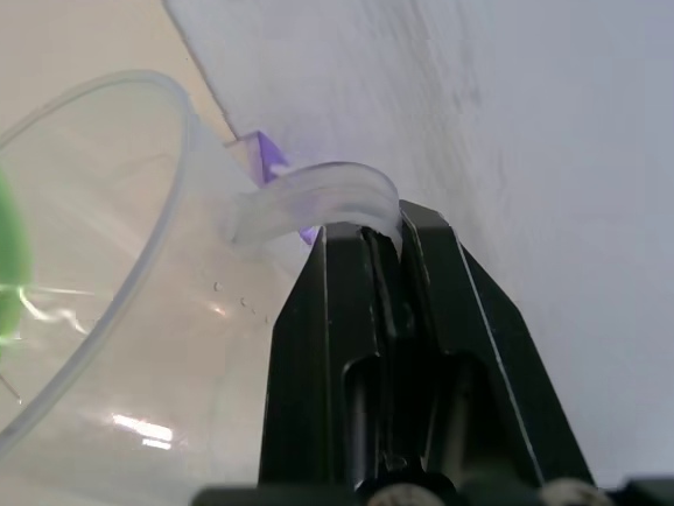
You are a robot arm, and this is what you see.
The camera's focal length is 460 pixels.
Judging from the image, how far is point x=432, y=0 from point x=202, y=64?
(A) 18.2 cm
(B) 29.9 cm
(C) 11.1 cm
(B) 29.9 cm

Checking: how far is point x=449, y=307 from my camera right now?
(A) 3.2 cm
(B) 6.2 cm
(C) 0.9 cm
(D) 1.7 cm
(B) 6.2 cm

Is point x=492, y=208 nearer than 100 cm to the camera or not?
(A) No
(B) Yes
(B) Yes

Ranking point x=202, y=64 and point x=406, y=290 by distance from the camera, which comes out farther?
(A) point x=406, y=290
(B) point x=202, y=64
(B) point x=202, y=64

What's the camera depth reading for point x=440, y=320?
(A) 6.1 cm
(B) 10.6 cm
(A) 6.1 cm

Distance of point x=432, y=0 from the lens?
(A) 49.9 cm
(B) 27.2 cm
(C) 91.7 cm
(A) 49.9 cm

